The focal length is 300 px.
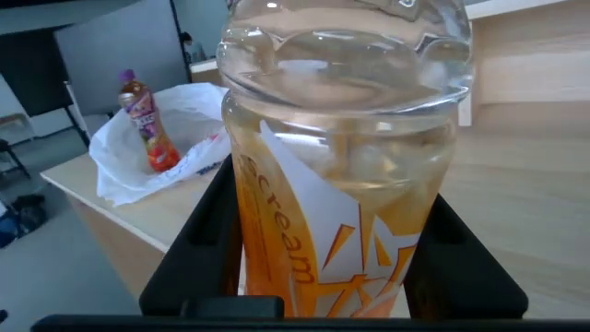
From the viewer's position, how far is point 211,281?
7.1 centimetres

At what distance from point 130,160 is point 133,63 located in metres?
0.43

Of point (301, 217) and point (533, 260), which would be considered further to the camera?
point (533, 260)

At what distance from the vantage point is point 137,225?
1.615 feet

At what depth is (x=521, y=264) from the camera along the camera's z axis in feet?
0.84

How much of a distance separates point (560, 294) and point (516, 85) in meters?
0.38

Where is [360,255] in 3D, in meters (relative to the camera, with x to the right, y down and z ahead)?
(0.017, 0.023, 0.078)

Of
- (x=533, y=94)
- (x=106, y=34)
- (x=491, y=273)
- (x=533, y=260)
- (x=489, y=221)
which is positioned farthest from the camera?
(x=106, y=34)

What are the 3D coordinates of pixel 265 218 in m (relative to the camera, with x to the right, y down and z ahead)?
(-0.008, 0.014, 0.083)

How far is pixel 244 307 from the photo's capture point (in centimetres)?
6.2

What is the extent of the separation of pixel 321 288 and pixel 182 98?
724mm

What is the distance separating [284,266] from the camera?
0.09 metres

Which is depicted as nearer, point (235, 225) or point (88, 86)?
point (235, 225)

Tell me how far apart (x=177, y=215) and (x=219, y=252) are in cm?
44.8

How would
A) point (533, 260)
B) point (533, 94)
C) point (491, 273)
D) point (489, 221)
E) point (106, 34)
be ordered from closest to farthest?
point (491, 273) < point (533, 260) < point (489, 221) < point (533, 94) < point (106, 34)

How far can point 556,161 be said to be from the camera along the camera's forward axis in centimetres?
35.2

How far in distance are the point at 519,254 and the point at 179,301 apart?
0.993 ft

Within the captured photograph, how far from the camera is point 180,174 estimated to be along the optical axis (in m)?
0.57

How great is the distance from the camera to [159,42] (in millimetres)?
885

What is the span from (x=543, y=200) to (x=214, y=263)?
0.36 m

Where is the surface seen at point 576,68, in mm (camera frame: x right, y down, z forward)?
(408, -143, 434)

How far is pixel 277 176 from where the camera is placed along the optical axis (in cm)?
7.5

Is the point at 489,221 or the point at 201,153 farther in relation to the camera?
the point at 201,153
